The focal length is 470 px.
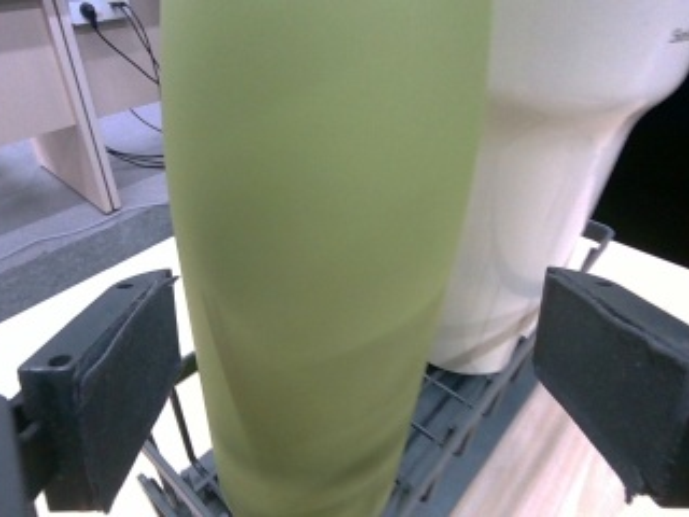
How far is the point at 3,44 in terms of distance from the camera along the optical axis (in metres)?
1.17

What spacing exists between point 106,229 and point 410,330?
1621 millimetres

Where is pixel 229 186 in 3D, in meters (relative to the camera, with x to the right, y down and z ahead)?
(-0.021, -0.013, 0.084)

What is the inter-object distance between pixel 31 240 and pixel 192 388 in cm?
146.1

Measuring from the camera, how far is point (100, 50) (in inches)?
53.23

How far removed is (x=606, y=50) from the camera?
13.6 centimetres

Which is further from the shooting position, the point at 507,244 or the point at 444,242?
the point at 507,244

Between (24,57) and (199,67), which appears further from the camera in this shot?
(24,57)

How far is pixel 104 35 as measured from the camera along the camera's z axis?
133.5 cm

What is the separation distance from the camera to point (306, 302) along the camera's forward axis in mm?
78

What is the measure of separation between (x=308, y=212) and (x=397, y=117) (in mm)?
22

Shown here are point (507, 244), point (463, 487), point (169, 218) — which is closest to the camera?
point (507, 244)

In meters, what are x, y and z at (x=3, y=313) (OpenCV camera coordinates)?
(-0.891, 0.144, 1.168)

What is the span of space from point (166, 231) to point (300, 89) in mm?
1537

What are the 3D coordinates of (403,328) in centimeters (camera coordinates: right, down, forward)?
(1.1, 1.3, 8.7)

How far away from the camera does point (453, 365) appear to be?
9.30 inches

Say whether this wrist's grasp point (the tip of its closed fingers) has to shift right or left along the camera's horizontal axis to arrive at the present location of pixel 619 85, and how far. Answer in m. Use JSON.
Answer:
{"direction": "right", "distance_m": 0.077}

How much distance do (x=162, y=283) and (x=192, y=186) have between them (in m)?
0.02

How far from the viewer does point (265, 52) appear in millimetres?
73

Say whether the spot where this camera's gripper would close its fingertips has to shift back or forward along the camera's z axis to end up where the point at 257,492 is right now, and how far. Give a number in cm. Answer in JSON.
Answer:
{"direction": "forward", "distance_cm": 2.1}

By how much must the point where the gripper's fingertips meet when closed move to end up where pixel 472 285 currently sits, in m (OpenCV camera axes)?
(0.051, 0.004, 0.088)

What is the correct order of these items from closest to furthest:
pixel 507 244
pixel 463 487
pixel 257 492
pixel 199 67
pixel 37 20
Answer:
pixel 199 67
pixel 257 492
pixel 507 244
pixel 463 487
pixel 37 20

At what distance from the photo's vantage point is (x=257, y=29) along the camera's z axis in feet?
0.23

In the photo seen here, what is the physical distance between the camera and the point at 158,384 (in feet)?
0.29

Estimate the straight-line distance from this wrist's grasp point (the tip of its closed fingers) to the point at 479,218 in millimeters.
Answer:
87

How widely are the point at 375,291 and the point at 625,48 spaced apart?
11.2 cm

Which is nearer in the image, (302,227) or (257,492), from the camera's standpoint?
(302,227)
